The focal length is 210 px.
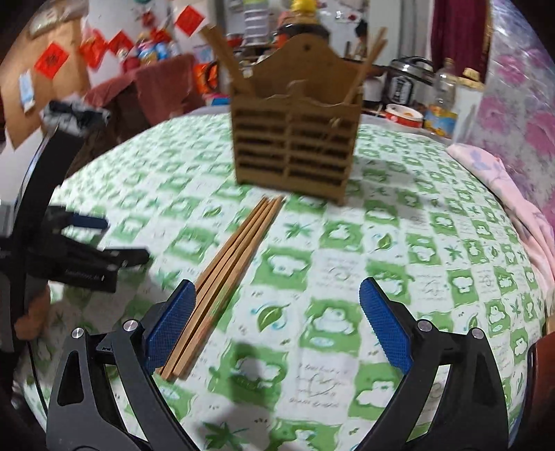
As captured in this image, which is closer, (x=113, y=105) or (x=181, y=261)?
(x=181, y=261)

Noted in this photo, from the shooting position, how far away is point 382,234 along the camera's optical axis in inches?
8.10

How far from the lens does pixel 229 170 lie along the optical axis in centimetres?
30.7

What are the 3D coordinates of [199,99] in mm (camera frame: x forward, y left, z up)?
(1833, 808, 1263)

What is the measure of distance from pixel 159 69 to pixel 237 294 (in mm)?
1958

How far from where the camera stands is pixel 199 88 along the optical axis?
1.731m

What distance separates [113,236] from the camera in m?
0.199

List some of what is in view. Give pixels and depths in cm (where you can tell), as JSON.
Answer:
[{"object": "pink flowered cloth", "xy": [513, 194]}, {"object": "bowl", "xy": [404, 114]}, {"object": "slatted wooden utensil holder", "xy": [295, 149], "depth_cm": 22.5}, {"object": "pressure cooker", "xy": [409, 83], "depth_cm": 56.7}, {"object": "green-and-white tablecloth", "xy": [347, 270], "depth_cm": 17.5}]

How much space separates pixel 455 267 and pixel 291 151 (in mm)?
224

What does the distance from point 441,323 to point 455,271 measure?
6.9 cm

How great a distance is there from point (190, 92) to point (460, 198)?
224.6 centimetres

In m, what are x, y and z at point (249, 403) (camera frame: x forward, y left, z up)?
(0.096, 0.018, -0.113)

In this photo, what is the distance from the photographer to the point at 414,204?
24.5 cm

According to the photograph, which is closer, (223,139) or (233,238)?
(233,238)

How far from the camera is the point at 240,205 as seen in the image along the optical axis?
24.2 cm

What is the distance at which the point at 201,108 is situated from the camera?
2.502 feet

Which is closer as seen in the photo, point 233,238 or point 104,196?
point 233,238

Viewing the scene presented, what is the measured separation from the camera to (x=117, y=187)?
27.8cm
